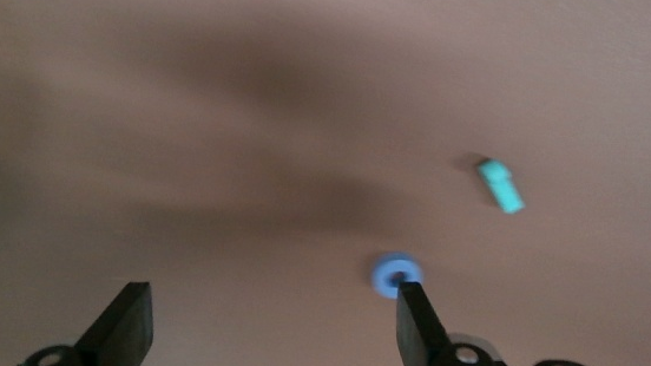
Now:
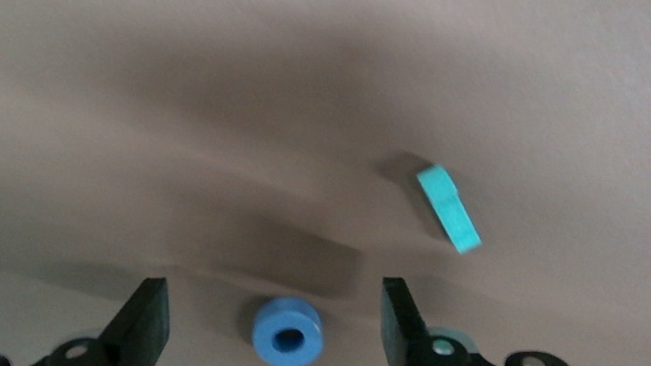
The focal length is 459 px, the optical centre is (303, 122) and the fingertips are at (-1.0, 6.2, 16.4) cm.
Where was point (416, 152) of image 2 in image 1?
[478, 152]
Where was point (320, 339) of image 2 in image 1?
[421, 276]
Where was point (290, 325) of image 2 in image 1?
[399, 269]
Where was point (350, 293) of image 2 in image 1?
[436, 246]
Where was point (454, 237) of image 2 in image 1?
[504, 204]
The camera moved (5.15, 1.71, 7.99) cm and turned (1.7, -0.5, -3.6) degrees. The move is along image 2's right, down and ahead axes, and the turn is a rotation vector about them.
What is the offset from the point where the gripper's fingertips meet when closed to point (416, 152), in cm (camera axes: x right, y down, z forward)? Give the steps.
Same point in image 1: (478, 152)
Lens distortion: small
Without the rotation = (478, 152) rotated by (-1.7, 0.5, 3.6) degrees = (480, 177)
Shift in x = 480 − 416 = 64 px
Pixels from centre = 480 − 303 = 177 px
Depth = (focal length × move right − pixels from centre × move ahead) ÷ shift = (459 × 5.15 − 177 × 7.99) ÷ 64 = (2363.85 − 1414.23) ÷ 64 = 949.62 ÷ 64 = 14.8 cm
Right of the camera = (x − centre x) × depth ÷ focal length = (416 − 303) × 14.8 ÷ 459 = 3.6 cm
Down from the camera = (y − centre y) × depth ÷ focal length = (152 − 122) × 14.8 ÷ 459 = 1.0 cm
Offset = (right, down, depth) − fingertips = (3.6, 1.0, 14.8) − (-1.0, 6.2, 16.4) = (4.6, -5.2, -1.6) cm
Is that point where the fingertips would close? no
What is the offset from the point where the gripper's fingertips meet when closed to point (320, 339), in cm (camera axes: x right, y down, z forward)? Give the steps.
Same point in image 1: (421, 276)
Lens distortion: small
Without the rotation = (421, 276) rotated by (-1.7, 0.5, 3.6) degrees = (416, 299)
Shift in x = 416 − 320 = 96 px
Pixels from centre = 416 − 303 = 113 px
Depth = (focal length × move right − pixels from centre × move ahead) ÷ shift = (459 × 5.15 − 113 × 7.99) ÷ 96 = (2363.85 − 902.87) ÷ 96 = 1460.98 ÷ 96 = 15.2 cm
Right of the camera = (x − centre x) × depth ÷ focal length = (320 − 303) × 15.2 ÷ 459 = 0.6 cm
Down from the camera = (y − centre y) × depth ÷ focal length = (339 − 122) × 15.2 ÷ 459 = 7.2 cm
Offset = (right, down, depth) − fingertips = (0.6, 7.2, 15.2) − (-1.0, 6.2, 16.4) = (1.6, 1.0, -1.2) cm
Is that point where the fingertips would close? yes
